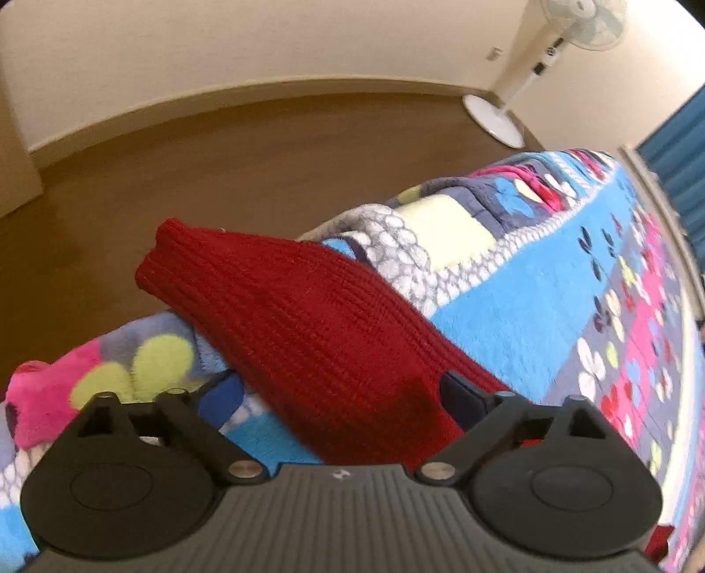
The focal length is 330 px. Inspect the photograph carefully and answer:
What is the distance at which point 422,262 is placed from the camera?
0.22m

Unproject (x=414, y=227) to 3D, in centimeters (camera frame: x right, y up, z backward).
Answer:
(5.2, 5.0, -23.5)

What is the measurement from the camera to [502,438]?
7.0cm

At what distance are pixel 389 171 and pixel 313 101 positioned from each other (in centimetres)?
38.2

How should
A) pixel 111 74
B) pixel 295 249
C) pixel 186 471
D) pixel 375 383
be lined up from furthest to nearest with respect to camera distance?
pixel 111 74 → pixel 295 249 → pixel 375 383 → pixel 186 471

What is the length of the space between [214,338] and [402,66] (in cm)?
137.0

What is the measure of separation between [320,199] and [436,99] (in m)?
0.99

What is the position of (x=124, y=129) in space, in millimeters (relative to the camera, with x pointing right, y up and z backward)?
(-618, 465, -685)

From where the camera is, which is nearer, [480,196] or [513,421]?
[513,421]

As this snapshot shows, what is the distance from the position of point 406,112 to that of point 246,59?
716 mm

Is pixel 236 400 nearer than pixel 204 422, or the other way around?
pixel 204 422

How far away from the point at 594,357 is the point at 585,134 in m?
1.65

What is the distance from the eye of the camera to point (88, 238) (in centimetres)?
60.1

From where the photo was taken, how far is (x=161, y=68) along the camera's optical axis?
0.61 meters

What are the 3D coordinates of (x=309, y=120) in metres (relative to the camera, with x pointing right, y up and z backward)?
(-0.112, 0.579, -0.981)

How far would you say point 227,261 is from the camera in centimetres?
16.6

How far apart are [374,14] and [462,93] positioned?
0.86 m

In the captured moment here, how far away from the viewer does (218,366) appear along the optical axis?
0.494 feet

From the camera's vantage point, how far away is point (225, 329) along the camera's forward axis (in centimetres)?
14.9

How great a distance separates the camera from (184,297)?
0.506ft

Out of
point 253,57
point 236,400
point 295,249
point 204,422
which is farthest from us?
point 253,57

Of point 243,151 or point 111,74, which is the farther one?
point 243,151

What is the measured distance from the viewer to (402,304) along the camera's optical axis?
190mm
